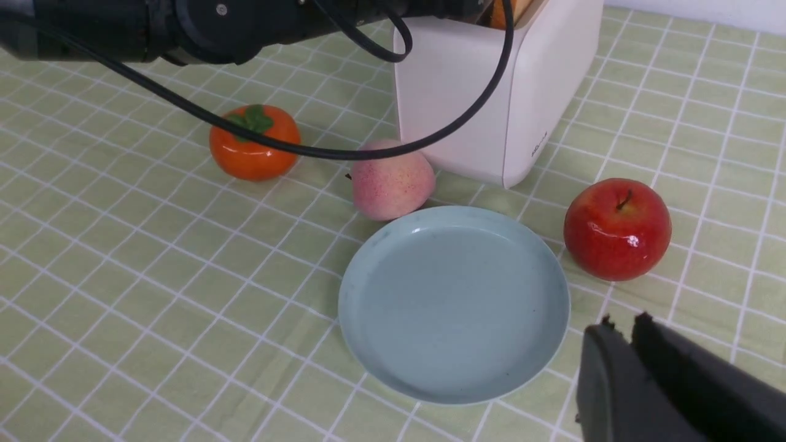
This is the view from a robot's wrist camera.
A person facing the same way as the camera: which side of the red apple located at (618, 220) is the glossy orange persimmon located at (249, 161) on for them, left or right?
left

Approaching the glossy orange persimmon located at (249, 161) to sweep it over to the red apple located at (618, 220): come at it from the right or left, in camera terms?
left

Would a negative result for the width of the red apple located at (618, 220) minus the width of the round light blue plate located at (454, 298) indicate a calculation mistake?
no

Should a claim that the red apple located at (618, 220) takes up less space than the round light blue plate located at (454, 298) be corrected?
no

